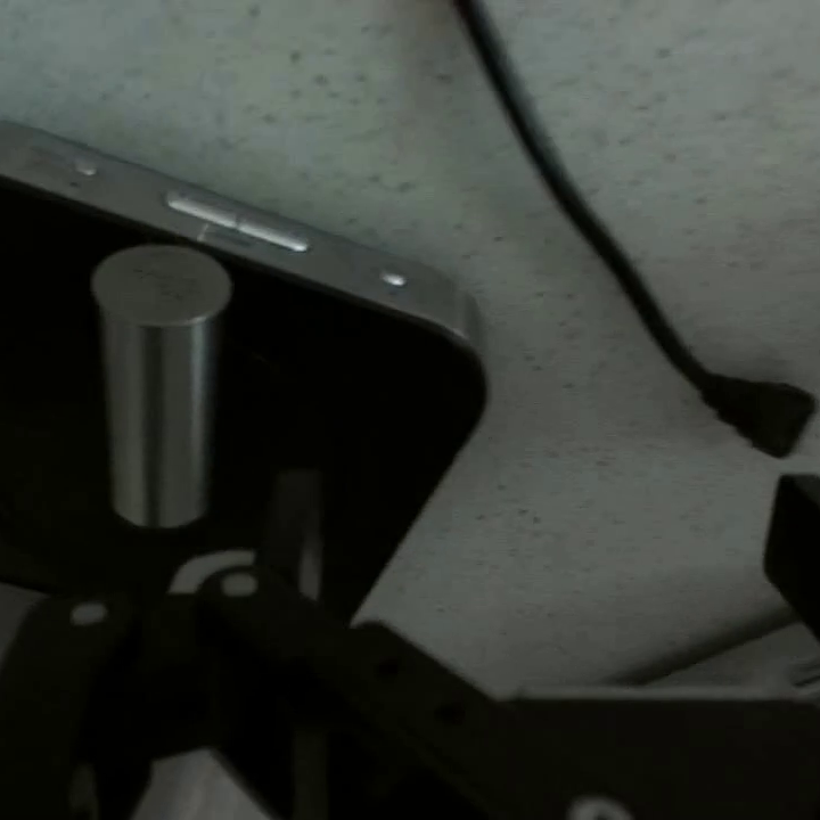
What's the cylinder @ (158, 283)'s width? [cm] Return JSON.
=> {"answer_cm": 2.8}
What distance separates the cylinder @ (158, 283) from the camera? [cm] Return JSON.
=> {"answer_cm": 20.8}
